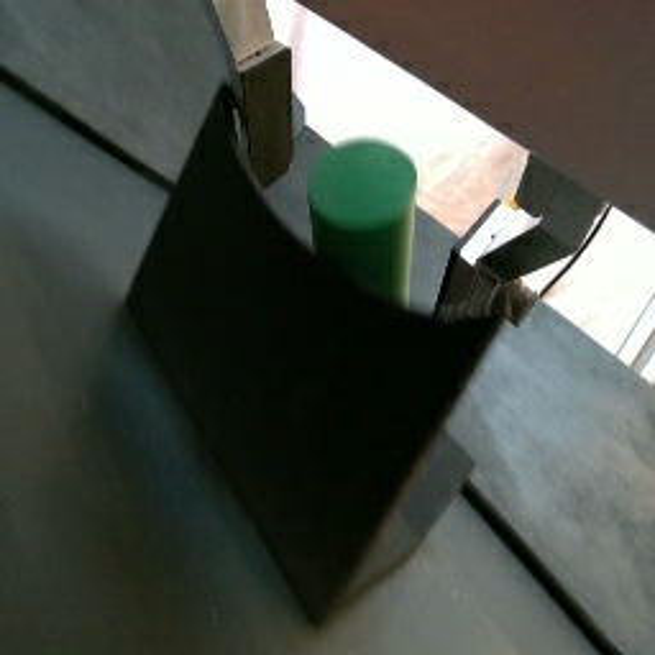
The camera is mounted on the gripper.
(1) Does the spot at pixel (x=576, y=418) appear deeper in the image than the spot at pixel (x=177, y=405)?
Solution: yes
(2) Depth reading at the spot at pixel (x=44, y=443)?
Solution: 0.086 m
(3) Which lies at a shorter distance from the camera: the spot at pixel (x=103, y=24) or the spot at pixel (x=162, y=507)?
Solution: the spot at pixel (x=162, y=507)
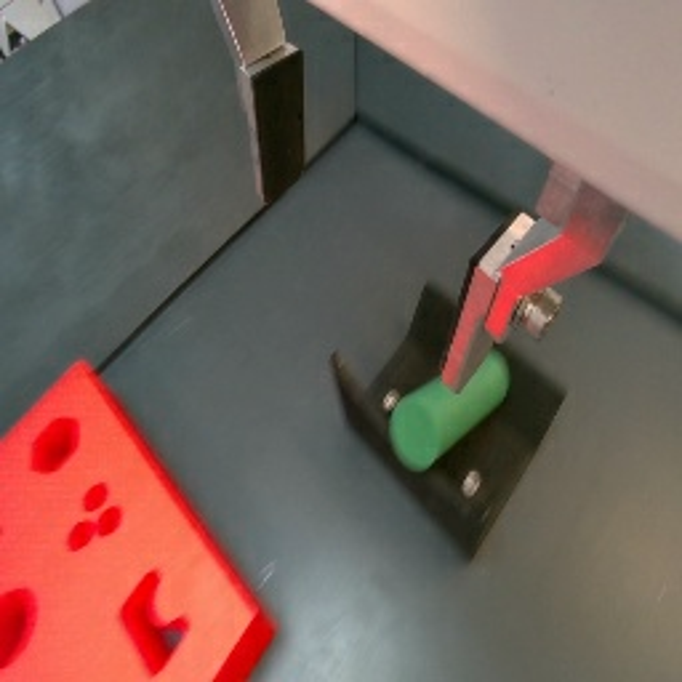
(4) Does the spot at pixel (x=254, y=504) appear deeper in the image than the spot at pixel (x=331, y=310)?
Solution: no
(5) Depth reading at the spot at pixel (x=494, y=398)?
Solution: 0.287 m
(6) Which lies at a shorter distance from the camera: the spot at pixel (x=102, y=110) or the spot at pixel (x=331, y=550)?
Solution: the spot at pixel (x=331, y=550)
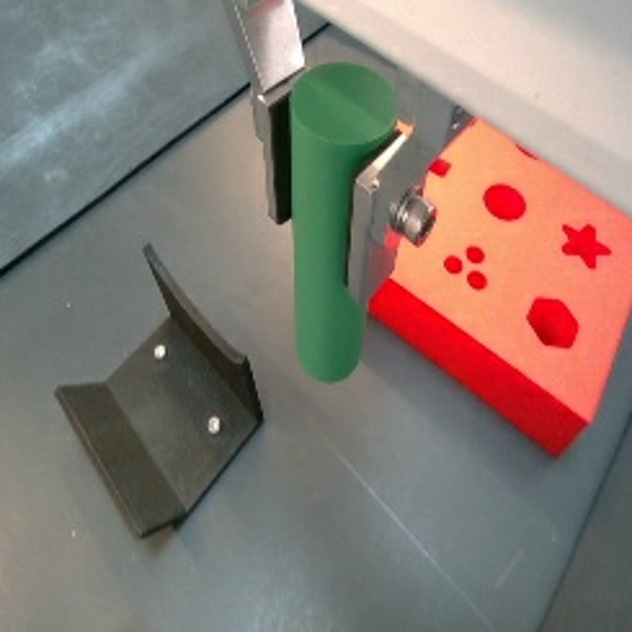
(7) Does the spot at pixel (x=411, y=514) appear deeper in the image than the spot at pixel (x=88, y=261)?
Solution: no
(8) Depth reading at the spot at pixel (x=530, y=488)?
Solution: 0.292 m
(9) Which lies at a shorter distance from the camera: the spot at pixel (x=104, y=187) or the spot at pixel (x=305, y=493)?
Solution: the spot at pixel (x=305, y=493)
